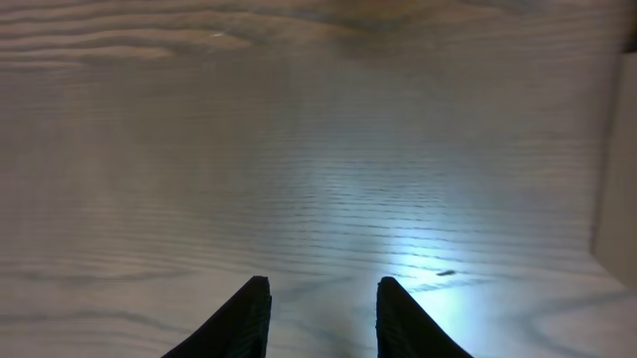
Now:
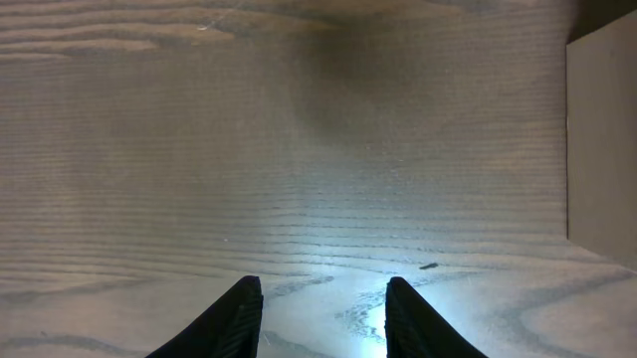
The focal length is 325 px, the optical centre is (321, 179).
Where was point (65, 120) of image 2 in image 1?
[92, 128]
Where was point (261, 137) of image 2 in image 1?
[282, 149]
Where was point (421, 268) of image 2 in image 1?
[438, 274]
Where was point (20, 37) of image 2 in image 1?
[37, 44]
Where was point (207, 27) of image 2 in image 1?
[222, 33]
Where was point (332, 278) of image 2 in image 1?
[353, 279]
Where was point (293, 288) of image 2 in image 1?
[316, 285]
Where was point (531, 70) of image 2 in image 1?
[578, 82]
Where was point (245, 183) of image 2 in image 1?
[268, 192]
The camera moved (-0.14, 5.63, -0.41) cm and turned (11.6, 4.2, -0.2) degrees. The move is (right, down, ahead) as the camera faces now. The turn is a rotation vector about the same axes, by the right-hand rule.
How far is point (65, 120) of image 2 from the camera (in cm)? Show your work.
In image 1: (92, 128)
Lens distortion: small
Corrected for the turn = (92, 128) rotated by (-11.6, -4.2, 0.2) degrees = (57, 192)
Parallax in y = 192 − 120 = 72 px
Pixels from centre = 192 − 179 = 13 px
Depth = (focal length × move down − pixels from centre × move ahead) / parallax = (325 × 5.63 − 13 × (-0.41)) / 72 = (1829.75 − (-5.33)) / 72 = 1835.08 / 72 = 25.5 cm
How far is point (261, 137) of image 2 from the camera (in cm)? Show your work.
In image 1: (282, 149)
Lens distortion: small
Corrected for the turn = (282, 149) rotated by (-11.6, -4.2, 0.2) degrees = (257, 215)
Parallax in y = 215 − 137 = 78 px
Pixels from centre = 215 − 179 = 36 px
Depth = (focal length × move down − pixels from centre × move ahead) / parallax = (325 × 5.63 − 36 × (-0.41)) / 78 = (1829.75 − (-14.76)) / 78 = 1844.51 / 78 = 23.6 cm
